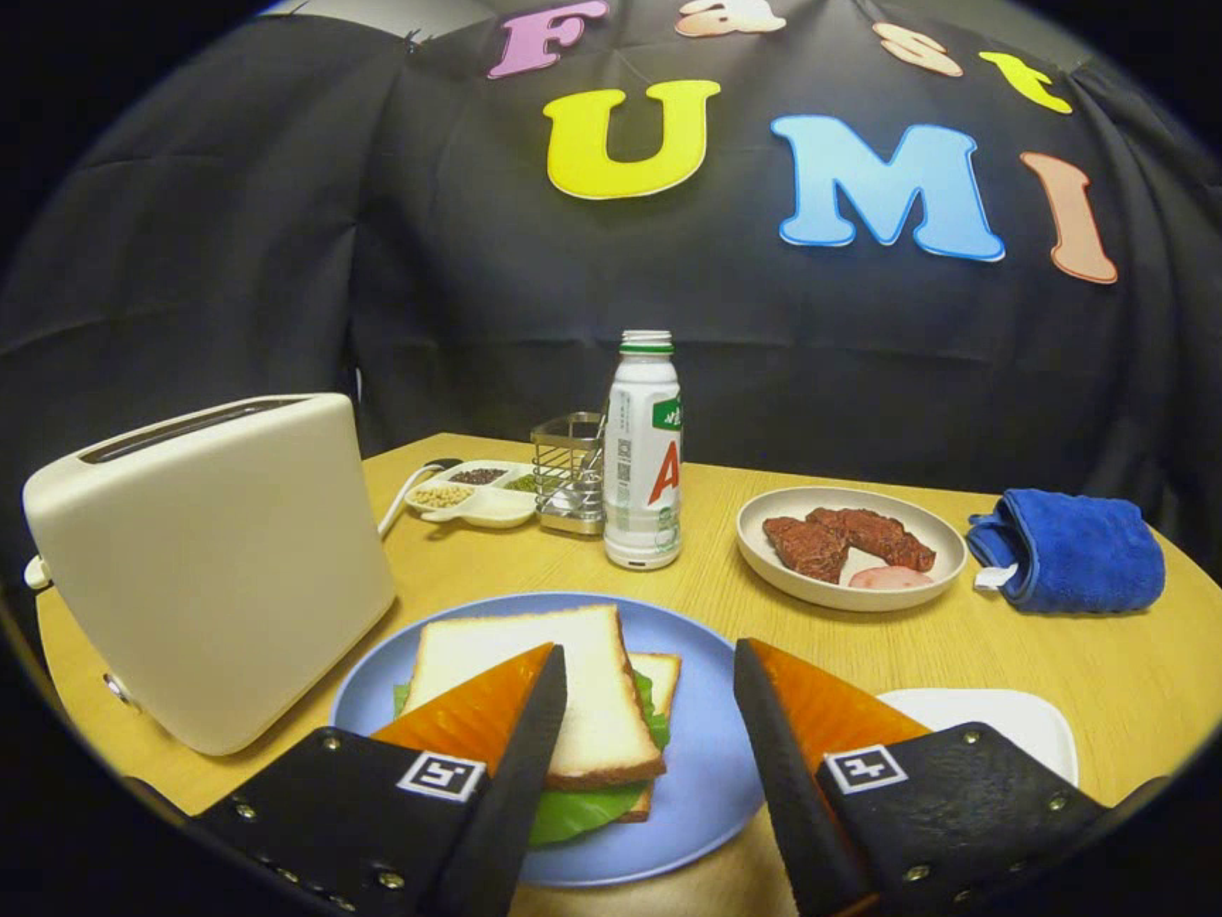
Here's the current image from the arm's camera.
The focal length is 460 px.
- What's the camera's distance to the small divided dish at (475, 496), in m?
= 0.473
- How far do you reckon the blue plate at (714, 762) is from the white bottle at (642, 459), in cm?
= 23.8
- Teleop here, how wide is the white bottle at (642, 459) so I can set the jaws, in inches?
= 2.3
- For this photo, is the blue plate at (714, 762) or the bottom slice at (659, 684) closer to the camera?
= blue plate
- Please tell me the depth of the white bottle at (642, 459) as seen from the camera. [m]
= 0.341
